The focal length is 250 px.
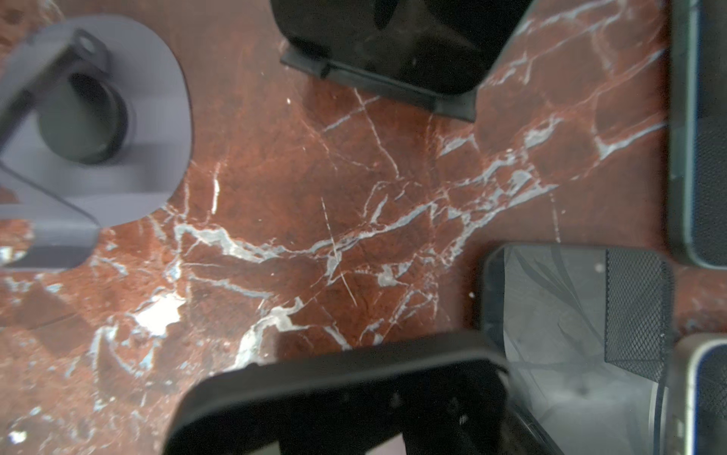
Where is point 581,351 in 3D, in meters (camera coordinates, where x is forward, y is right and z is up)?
(0.097, 0.087, -0.043)

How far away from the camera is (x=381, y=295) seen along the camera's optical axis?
0.107m

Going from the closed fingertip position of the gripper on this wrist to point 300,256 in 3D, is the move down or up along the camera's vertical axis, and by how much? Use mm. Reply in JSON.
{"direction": "up", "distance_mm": 40}

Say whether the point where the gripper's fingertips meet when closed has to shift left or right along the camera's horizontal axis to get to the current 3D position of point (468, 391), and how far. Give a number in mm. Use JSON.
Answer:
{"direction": "right", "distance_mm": 27}

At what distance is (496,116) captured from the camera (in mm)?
107

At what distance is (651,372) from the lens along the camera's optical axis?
96 millimetres

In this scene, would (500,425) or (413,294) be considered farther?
(413,294)

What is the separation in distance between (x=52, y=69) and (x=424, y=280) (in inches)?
6.03

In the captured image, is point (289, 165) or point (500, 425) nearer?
point (500, 425)

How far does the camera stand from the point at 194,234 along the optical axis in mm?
108

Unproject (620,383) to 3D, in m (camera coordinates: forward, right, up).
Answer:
(0.097, 0.101, -0.055)

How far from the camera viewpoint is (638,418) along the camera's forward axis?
97mm

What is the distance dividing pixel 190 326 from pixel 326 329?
0.058 metres

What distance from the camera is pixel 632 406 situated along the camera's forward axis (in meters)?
0.097

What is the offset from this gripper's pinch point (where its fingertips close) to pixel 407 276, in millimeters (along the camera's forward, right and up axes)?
(13, 24, 32)

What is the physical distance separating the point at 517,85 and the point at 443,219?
6.1 centimetres

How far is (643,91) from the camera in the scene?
10.7 cm

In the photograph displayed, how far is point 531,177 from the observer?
10.7cm

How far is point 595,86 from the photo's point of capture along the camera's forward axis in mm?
107

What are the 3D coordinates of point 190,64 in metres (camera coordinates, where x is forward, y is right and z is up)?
(0.109, -0.069, 0.066)

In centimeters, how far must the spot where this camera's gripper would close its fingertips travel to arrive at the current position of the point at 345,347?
1.4

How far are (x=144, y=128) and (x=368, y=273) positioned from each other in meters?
0.110

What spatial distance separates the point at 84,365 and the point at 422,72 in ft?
0.568

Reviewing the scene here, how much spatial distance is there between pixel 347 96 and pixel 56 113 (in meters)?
0.119
